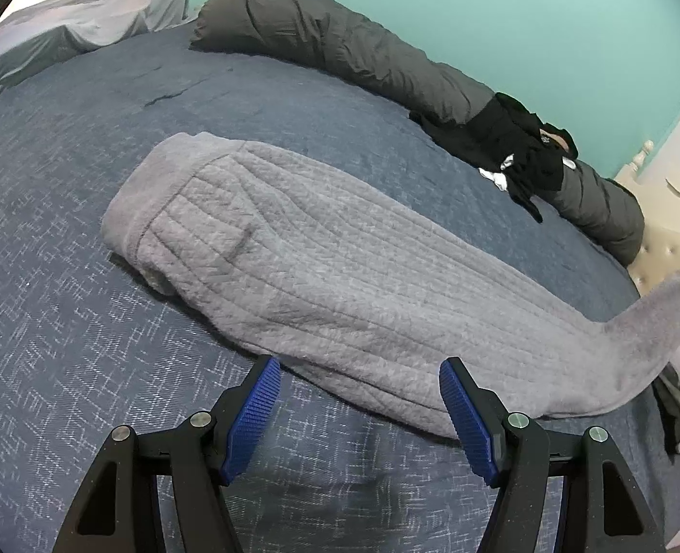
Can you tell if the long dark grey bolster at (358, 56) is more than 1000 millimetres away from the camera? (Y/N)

N.

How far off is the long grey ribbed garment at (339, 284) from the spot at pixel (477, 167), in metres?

Approximately 0.634 metres.

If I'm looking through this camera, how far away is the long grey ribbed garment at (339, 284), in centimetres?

It's about 20.7 centimetres away.

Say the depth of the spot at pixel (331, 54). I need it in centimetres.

Approximately 59.8 centimetres.

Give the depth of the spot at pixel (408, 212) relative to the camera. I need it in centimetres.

I'd estimate 30.4 centimetres.

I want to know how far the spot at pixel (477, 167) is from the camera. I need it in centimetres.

Looks like 66.0 centimetres.

